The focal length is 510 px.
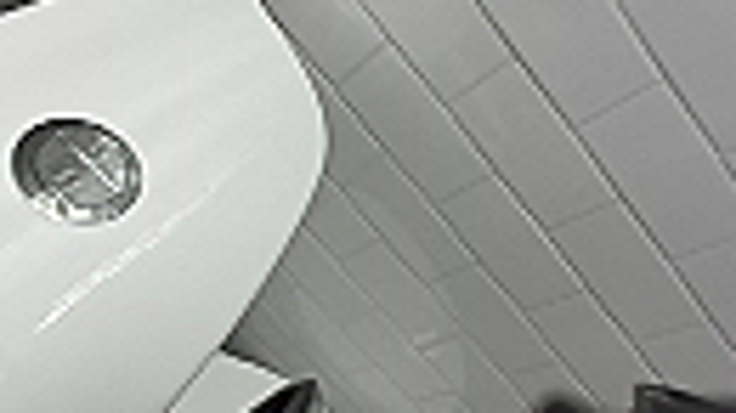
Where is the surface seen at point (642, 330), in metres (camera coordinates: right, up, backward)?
(0.265, -0.120, -0.480)

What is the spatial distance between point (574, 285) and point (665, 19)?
0.251 m

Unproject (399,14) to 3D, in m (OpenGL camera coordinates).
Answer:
(0.027, 0.166, -0.435)

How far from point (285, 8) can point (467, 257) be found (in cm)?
30.4

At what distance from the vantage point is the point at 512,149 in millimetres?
450

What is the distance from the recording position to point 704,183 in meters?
0.390

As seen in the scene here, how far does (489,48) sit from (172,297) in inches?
12.12

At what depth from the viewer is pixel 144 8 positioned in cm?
34.1

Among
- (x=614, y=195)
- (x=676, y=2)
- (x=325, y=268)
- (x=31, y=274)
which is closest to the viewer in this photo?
(x=31, y=274)

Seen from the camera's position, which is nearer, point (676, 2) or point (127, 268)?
point (127, 268)

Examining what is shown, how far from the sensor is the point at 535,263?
0.496m

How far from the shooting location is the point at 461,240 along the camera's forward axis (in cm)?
52.3

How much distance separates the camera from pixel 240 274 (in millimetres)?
308

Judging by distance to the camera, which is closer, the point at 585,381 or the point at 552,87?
the point at 552,87

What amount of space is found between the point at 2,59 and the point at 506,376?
1.799 feet

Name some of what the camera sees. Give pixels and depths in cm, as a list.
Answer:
- flush button [76, 172]: 26.7 cm

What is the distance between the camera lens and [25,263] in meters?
0.234

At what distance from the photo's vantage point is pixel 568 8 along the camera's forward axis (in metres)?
0.377
